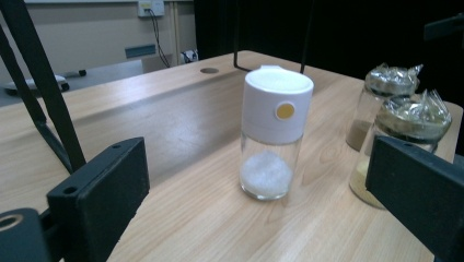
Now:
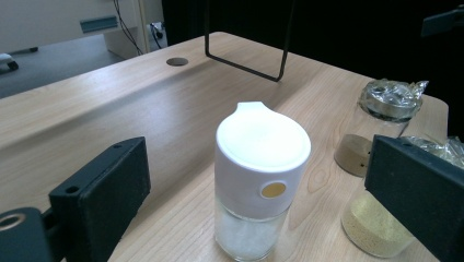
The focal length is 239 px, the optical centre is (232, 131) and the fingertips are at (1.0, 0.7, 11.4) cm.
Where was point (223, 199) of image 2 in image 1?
[247, 127]
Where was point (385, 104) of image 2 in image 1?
[385, 83]
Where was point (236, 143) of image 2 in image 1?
[258, 78]
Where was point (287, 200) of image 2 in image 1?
[297, 127]
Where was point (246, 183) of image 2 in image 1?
[265, 106]
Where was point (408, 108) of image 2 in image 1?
[405, 85]
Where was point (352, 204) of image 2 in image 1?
[358, 165]
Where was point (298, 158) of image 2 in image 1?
[304, 88]
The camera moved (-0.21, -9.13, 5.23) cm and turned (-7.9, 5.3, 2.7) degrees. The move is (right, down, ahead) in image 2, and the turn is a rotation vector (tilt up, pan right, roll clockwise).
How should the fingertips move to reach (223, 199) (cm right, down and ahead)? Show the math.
In image 1: (247, 127)
Lens distortion: small
Corrected for the turn = (247, 127) rotated by (7.9, -5.3, -2.7) degrees = (224, 94)
Disparity in y = 94 - 199 = -105 px
Pixels from centre = 94 - 131 = -37 px
Depth = (focal length * move down - pixels from centre * move ahead) / disparity = (239 * (-9.13) - (-37) * 5.23) / (-105) = (-2182.07 - (-193.51)) / (-105) = -1988.56 / (-105) = 18.9 cm
Right of the camera = (x - centre x) * depth / focal length = (223 - 232) * 18.9 / 239 = -0.7 cm
Down from the camera = (y - centre y) * depth / focal length = (199 - 131) * 18.9 / 239 = 5.4 cm
From the fingertips = (right, down, depth) - fingertips = (-0.7, 5.4, 18.9) - (1.0, 0.7, 11.4) = (-1.7, 4.7, 7.5) cm
If I closed now, would that point be between the fingertips? no
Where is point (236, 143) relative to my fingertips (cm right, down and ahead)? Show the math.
In image 1: (258, 78)
Lens distortion: small
Corrected for the turn = (258, 78) rotated by (7.9, -5.3, -2.7) degrees = (233, 42)
Disparity in y = 42 - 143 = -101 px
Pixels from centre = 42 - 131 = -89 px
Depth = (focal length * move down - pixels from centre * move ahead) / disparity = (239 * (-9.13) - (-89) * 5.23) / (-101) = (-2182.07 - (-465.47)) / (-101) = -1716.6 / (-101) = 17.0 cm
Right of the camera = (x - centre x) * depth / focal length = (236 - 232) * 17.0 / 239 = 0.3 cm
Down from the camera = (y - centre y) * depth / focal length = (143 - 131) * 17.0 / 239 = 0.9 cm
From the fingertips = (right, down, depth) - fingertips = (0.3, 0.9, 17.0) - (1.0, 0.7, 11.4) = (-0.7, 0.2, 5.6) cm
If I closed now, would that point be between the fingertips? no
